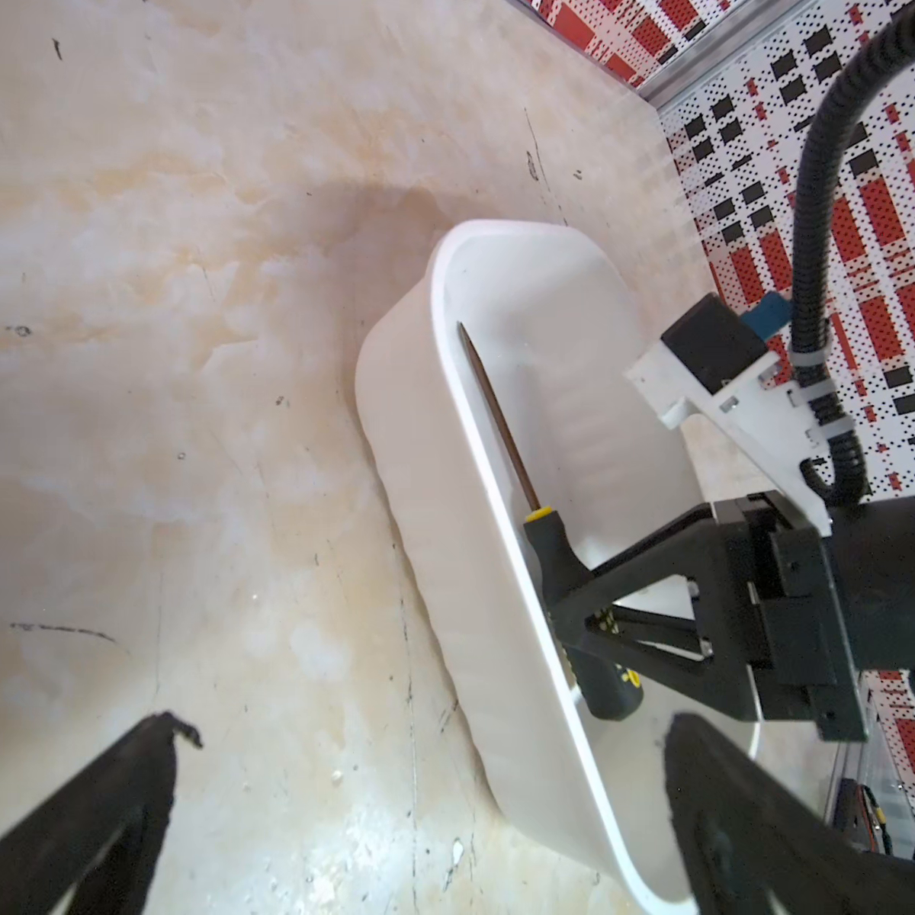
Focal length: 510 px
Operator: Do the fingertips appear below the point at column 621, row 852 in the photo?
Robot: No.
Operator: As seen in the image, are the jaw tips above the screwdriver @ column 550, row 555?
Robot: No.
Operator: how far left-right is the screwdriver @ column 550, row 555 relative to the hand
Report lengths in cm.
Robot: That's 6.4 centimetres to the right.
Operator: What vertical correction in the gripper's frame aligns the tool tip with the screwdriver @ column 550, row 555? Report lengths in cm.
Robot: Shift 5.8 centimetres down.
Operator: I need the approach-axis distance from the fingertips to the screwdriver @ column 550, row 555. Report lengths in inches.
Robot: 5.0 inches from the fingertips.
